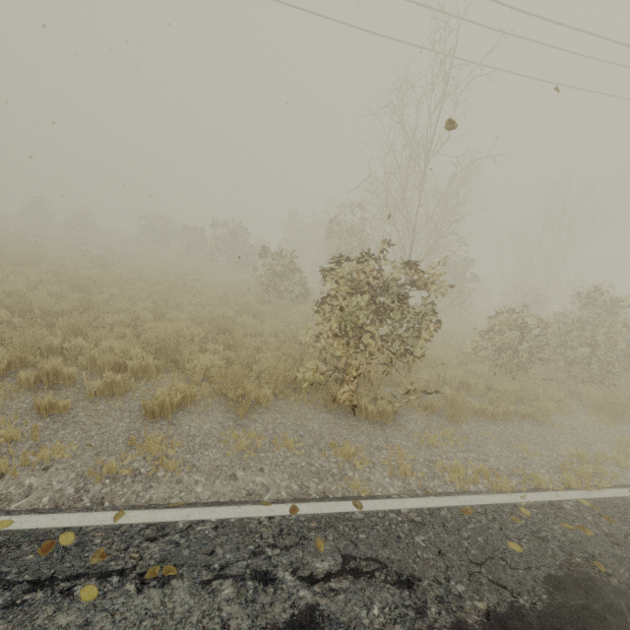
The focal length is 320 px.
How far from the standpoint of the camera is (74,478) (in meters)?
3.58

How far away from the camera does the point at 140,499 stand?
3439mm

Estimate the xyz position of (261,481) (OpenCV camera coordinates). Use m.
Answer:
(-0.68, 2.13, 4.02)

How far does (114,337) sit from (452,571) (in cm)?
760

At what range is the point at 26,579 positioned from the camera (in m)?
2.42

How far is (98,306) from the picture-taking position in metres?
9.28

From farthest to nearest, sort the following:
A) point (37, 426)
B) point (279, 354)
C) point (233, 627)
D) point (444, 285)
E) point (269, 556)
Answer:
point (279, 354)
point (444, 285)
point (37, 426)
point (269, 556)
point (233, 627)

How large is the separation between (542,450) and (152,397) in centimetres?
737

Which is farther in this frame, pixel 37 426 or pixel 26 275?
pixel 26 275

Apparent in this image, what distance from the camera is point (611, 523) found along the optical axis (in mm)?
4195

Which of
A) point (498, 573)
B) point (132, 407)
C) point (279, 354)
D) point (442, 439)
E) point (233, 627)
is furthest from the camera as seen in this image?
point (279, 354)

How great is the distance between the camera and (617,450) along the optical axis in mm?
6520

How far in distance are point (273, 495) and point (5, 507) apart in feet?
8.67

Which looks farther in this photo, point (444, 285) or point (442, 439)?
point (444, 285)

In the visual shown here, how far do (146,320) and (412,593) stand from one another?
8.56 metres

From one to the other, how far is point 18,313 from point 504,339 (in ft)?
43.8

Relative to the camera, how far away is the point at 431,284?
5855mm

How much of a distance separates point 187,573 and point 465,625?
2366mm

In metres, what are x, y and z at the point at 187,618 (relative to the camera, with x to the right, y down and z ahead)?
(-0.95, 2.26, 2.35)

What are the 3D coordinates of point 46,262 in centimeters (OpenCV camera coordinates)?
(-1174, -230, 1378)

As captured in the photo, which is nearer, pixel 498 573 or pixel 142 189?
pixel 498 573

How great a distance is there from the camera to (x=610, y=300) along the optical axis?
10.4 meters
